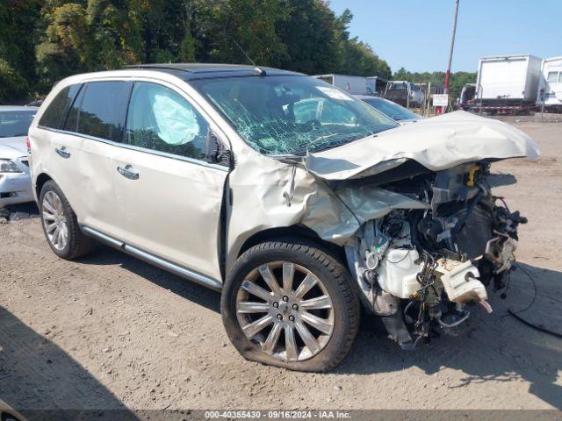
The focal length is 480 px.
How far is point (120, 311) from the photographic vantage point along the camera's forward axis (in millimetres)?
3969

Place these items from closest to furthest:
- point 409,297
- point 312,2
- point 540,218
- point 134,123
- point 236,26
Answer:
1. point 409,297
2. point 134,123
3. point 540,218
4. point 236,26
5. point 312,2

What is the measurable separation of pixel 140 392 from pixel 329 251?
4.79 ft

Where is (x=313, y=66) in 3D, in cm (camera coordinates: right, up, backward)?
(243, 1097, -3647)

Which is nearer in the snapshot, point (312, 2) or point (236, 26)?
point (236, 26)

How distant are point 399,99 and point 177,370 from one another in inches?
1127

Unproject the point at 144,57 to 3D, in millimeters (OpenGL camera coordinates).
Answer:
(-6428, 7213, -22609)

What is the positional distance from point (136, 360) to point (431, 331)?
1962mm

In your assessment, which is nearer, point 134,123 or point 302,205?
point 302,205

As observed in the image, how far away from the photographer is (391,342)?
3.42 meters

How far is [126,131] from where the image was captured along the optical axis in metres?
3.97

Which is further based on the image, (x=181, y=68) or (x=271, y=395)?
(x=181, y=68)

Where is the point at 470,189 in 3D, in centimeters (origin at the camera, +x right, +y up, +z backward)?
(122, 14, -311)

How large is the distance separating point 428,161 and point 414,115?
21.9 ft

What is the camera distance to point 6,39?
75.4ft

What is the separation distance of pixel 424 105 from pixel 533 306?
1398cm

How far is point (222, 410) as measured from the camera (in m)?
2.79

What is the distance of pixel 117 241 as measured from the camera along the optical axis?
4.14m

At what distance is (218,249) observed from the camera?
3262 millimetres

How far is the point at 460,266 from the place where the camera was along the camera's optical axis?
104 inches

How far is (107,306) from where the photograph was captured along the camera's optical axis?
160 inches

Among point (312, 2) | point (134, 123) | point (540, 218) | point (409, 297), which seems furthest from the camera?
point (312, 2)

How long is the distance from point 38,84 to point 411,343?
26.6m
